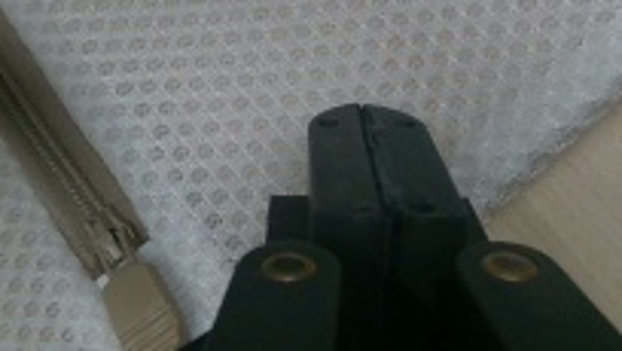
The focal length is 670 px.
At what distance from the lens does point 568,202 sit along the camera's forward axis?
0.11m

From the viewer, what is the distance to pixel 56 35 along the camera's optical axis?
0.398ft

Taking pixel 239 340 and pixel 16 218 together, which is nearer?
pixel 239 340

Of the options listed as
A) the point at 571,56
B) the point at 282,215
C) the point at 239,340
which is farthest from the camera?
the point at 571,56

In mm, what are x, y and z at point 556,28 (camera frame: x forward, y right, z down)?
(109, 41, -24)

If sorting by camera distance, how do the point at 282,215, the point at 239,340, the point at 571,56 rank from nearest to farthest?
the point at 239,340, the point at 282,215, the point at 571,56

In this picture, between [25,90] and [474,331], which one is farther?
[25,90]

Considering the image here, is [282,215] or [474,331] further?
[282,215]

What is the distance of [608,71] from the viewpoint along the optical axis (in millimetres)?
107

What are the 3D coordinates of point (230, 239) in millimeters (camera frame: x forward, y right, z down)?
(114, -14, 11)

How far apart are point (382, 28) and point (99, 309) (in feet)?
0.23

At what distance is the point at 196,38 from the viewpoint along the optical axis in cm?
11.8

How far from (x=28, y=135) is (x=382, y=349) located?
8.2cm

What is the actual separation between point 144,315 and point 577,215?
73mm

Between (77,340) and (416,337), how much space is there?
0.07 meters

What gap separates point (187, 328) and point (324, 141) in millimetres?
48

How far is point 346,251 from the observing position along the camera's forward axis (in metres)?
0.06

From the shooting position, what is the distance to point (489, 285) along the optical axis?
56mm

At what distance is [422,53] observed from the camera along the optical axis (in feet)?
0.37

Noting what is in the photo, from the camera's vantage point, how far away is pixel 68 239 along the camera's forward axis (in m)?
0.12

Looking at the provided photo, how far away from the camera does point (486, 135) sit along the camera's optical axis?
110mm

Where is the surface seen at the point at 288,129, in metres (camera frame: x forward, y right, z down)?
(0.114, -0.004, -0.008)

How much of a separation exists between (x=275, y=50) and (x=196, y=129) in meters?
0.02
